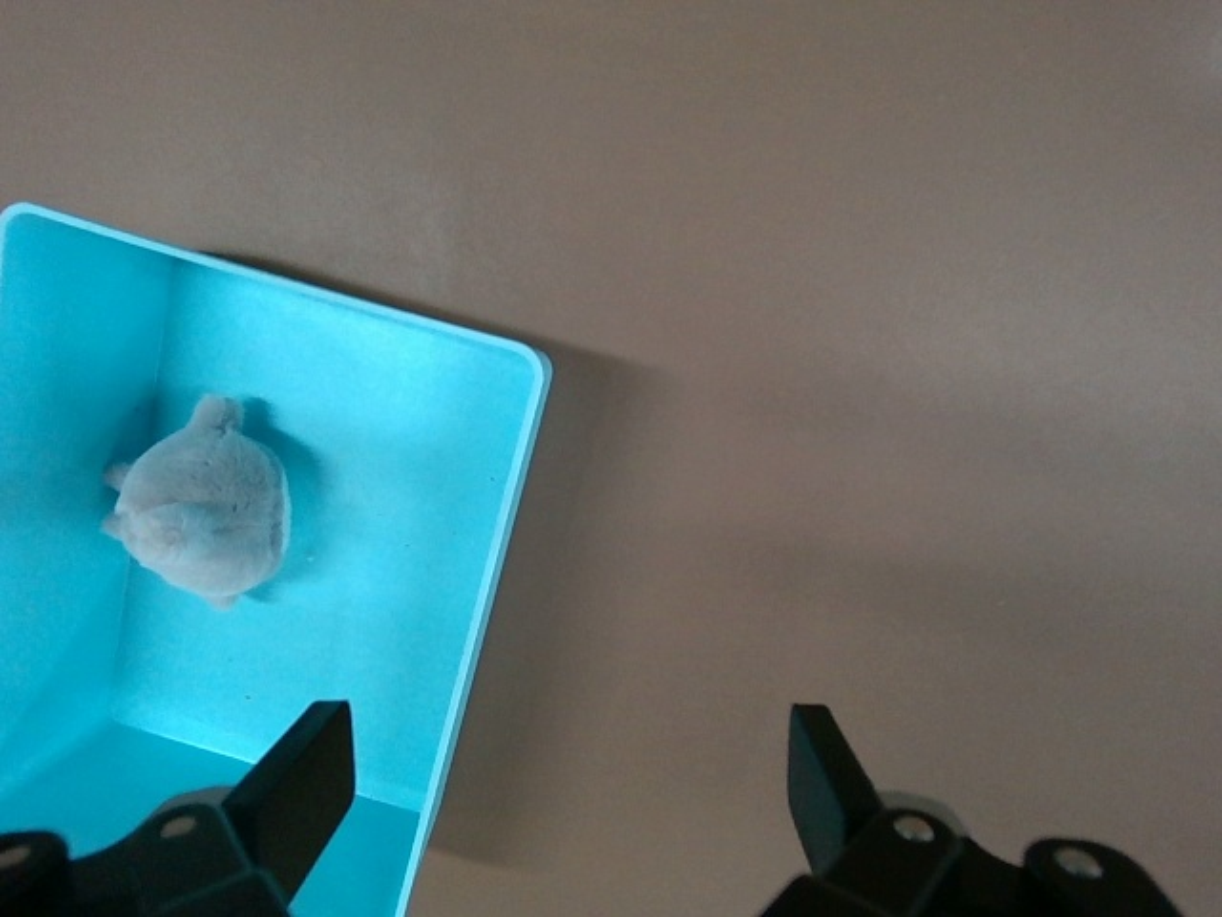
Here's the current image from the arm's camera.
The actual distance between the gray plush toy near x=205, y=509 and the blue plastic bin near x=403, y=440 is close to eleven centimetres.
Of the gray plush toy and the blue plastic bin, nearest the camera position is the gray plush toy.
